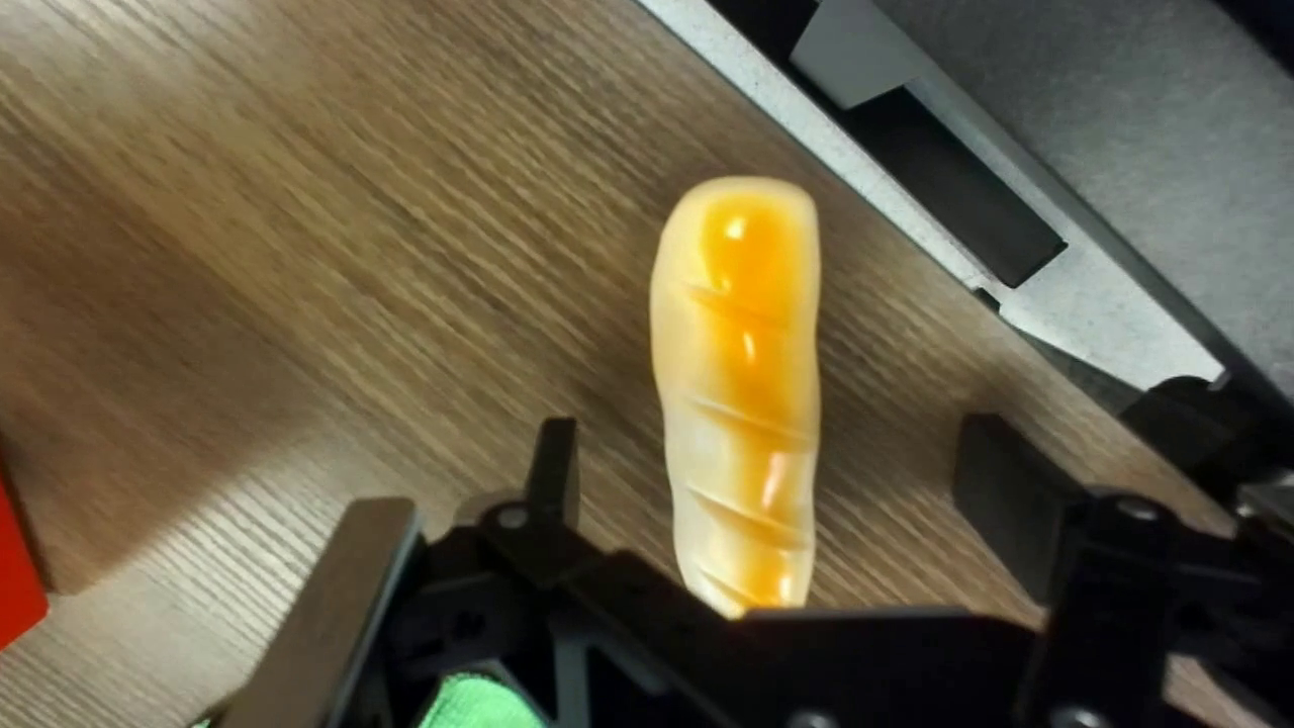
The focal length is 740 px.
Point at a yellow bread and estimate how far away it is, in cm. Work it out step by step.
Position in the image: (740, 394)
Edges: (659, 396), (820, 396)
Span in pixels = 820 - 659 = 161 px
Actual span: about 3.1 cm
Distance from the camera = focal length * actual span / span in pixels = 740 * 3.1 / 161 = 14.2 cm
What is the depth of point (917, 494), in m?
0.163
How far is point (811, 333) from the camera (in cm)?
14.1
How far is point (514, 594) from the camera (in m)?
0.107
